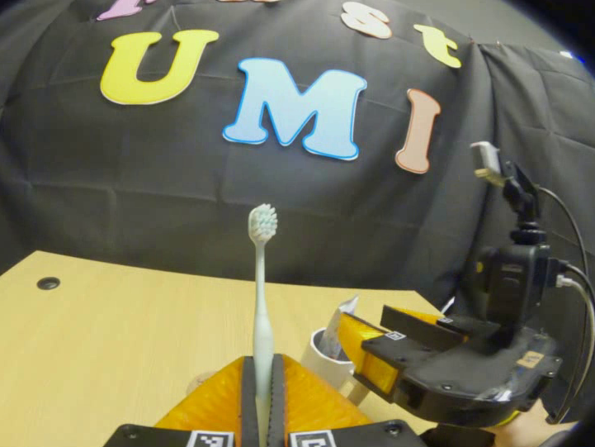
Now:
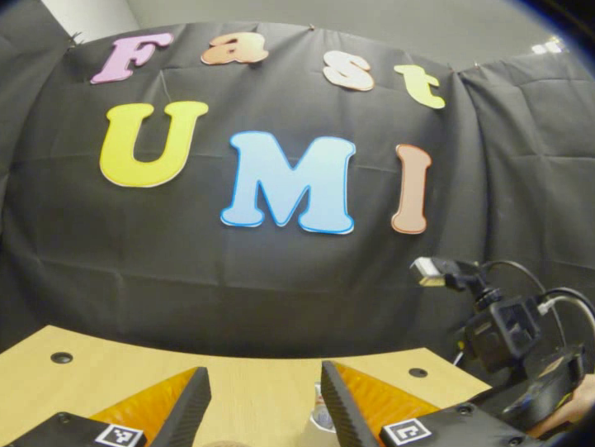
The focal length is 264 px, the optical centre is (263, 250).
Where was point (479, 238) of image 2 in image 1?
[478, 193]
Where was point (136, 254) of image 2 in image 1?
[132, 172]
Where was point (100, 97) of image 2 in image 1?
[106, 30]
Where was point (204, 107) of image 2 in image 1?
[214, 35]
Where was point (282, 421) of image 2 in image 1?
[275, 342]
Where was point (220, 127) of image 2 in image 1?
[230, 53]
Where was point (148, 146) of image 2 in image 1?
[152, 68]
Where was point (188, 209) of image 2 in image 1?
[189, 126]
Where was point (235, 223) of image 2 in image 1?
[237, 139]
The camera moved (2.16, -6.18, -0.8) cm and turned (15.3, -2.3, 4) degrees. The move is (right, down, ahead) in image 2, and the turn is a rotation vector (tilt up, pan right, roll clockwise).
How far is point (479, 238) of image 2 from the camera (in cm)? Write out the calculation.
In image 1: (478, 193)
Lens distortion: too large to triangulate
Depth by eye: about 84.1 cm
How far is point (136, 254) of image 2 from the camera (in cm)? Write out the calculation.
In image 1: (132, 172)
Lens distortion: too large to triangulate
Depth by eye: about 77.2 cm
